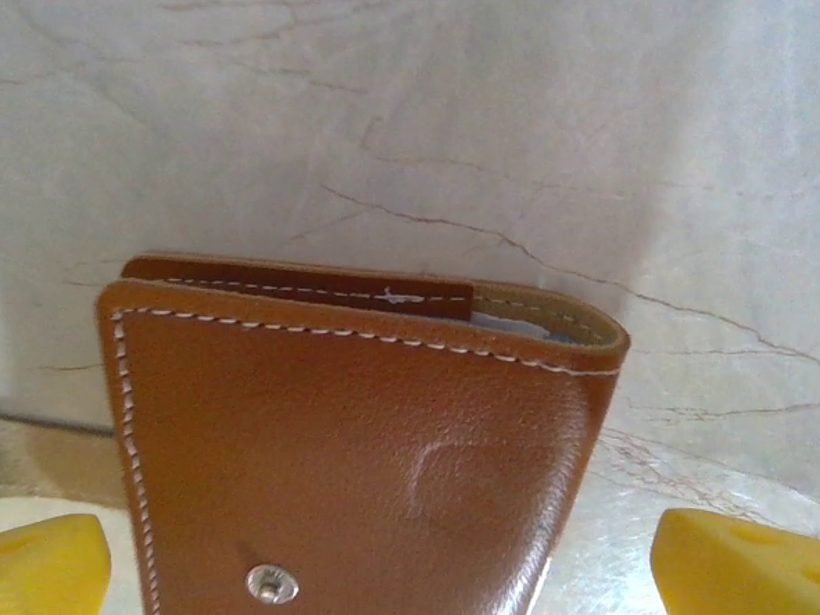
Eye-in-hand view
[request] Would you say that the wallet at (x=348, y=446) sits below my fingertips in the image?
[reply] no
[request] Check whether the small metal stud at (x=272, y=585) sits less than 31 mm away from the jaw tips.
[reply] yes
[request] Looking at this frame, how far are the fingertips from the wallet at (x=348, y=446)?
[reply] about 0.023 m
